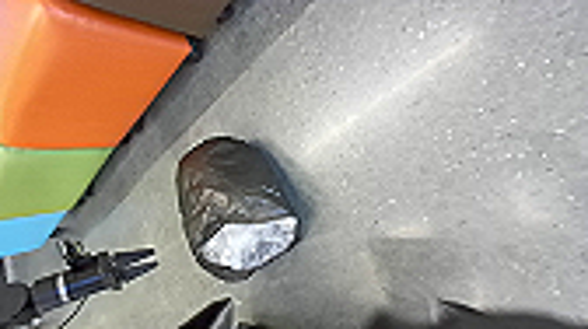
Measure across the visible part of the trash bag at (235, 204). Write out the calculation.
Physical span ≈ 34.2 cm
Opposite edges: (213, 138), (256, 268)
Apparent span = √((256 − 213)² + (268 − 138)²) = 137 px
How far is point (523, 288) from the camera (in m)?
0.530
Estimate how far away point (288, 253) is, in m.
0.836
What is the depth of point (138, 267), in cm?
61.0
